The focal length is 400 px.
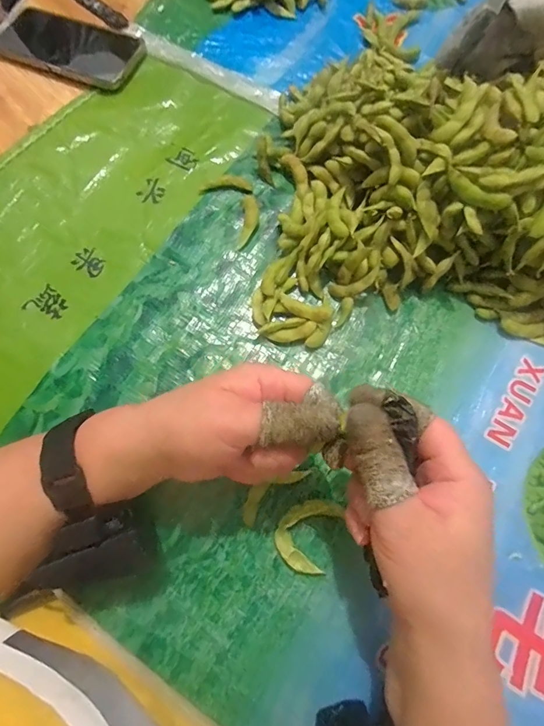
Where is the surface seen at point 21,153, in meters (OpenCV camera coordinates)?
(-0.246, -0.206, 0.390)

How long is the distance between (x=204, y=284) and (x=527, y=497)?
1.008 ft

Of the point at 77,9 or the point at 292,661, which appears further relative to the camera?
the point at 77,9

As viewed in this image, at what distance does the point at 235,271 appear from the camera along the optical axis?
35.8 cm

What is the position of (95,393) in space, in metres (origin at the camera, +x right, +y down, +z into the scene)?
(-0.142, 0.025, 0.318)

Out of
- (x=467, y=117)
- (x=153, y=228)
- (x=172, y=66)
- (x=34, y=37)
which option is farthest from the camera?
(x=34, y=37)

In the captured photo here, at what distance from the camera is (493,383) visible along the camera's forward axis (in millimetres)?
325

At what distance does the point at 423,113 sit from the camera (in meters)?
0.31

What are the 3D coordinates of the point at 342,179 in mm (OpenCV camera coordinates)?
(65, -169, 365)

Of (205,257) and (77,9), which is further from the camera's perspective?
(77,9)

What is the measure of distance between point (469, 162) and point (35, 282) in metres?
0.37

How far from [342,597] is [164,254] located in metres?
0.31

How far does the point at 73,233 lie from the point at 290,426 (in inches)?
11.52

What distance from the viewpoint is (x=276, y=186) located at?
385 millimetres

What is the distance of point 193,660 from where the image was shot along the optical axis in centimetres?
26.2

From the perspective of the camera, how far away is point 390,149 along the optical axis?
0.32 meters

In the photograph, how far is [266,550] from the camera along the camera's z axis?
0.936ft

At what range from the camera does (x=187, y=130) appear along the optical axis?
41.1 cm

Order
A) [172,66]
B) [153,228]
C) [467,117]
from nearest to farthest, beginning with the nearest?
[467,117] → [153,228] → [172,66]

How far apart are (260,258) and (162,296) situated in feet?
0.31

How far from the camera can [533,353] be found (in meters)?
0.33

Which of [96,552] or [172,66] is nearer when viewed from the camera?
[96,552]

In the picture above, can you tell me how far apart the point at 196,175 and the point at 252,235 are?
0.298 ft
